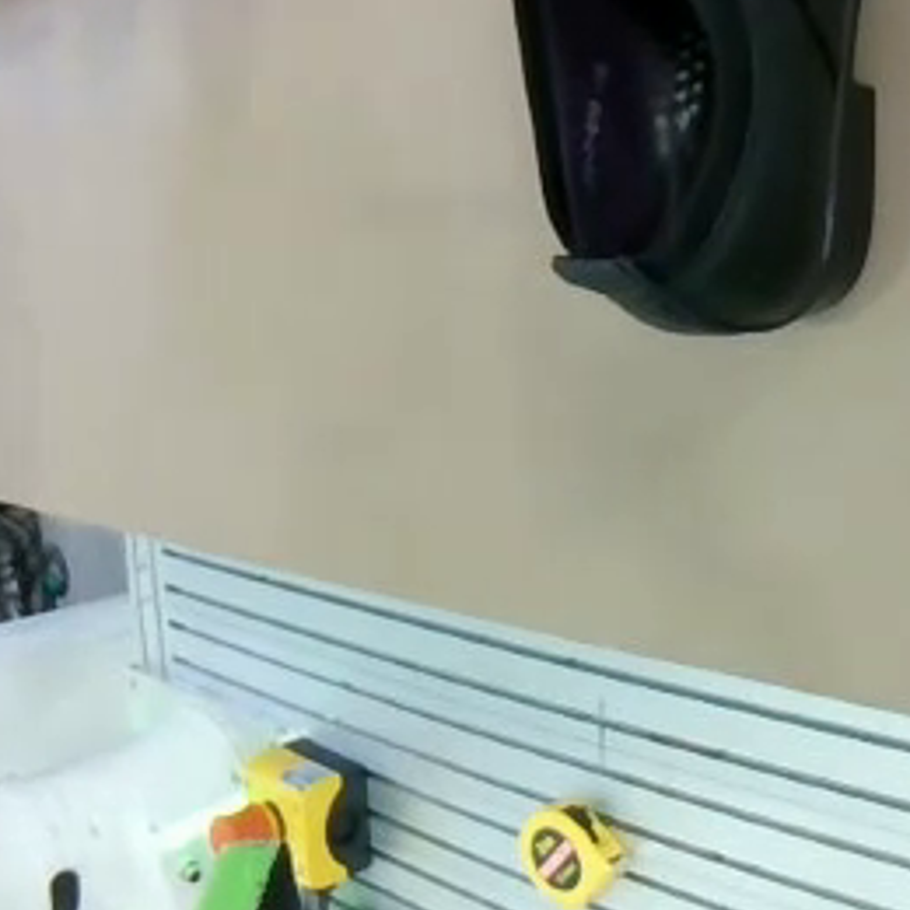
[request] check: width of the yellow tape measure seen at <568, 852> < 10 centimeters?
[reply] yes
[request] depth from camera for the yellow tape measure seen at <568, 852>
Use centimetres. A rough figure will do.
[reply] Looks like 70 centimeters.
